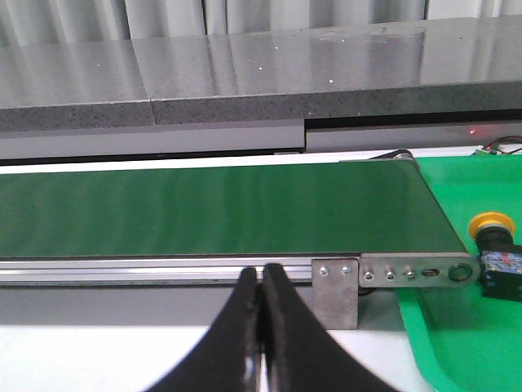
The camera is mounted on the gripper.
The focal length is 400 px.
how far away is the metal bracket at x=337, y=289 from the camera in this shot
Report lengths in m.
About 0.29 meters.
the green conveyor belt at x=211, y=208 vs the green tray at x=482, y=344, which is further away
The green conveyor belt.
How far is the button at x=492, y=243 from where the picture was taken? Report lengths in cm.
About 33 centimeters.
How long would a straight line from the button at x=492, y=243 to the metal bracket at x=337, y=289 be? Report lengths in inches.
About 6 inches.
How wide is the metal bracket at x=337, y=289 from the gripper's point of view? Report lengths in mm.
About 32 millimeters.
